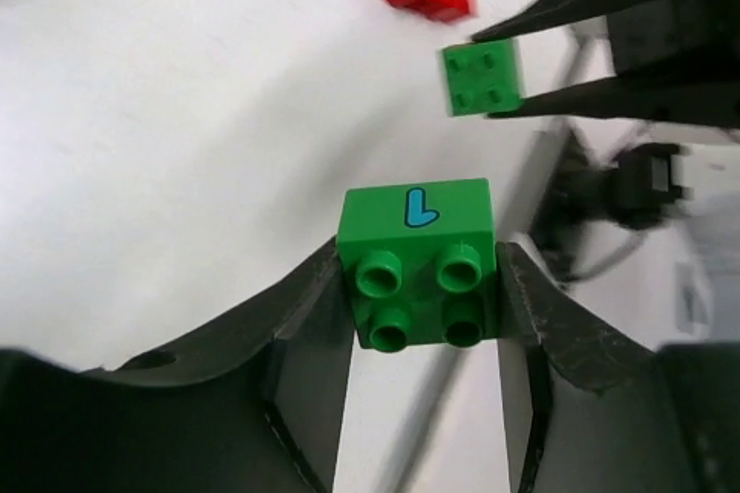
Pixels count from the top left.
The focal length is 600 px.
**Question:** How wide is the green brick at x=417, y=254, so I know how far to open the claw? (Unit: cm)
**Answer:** 3.1 cm

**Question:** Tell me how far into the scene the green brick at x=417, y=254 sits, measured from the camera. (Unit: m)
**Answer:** 0.121 m

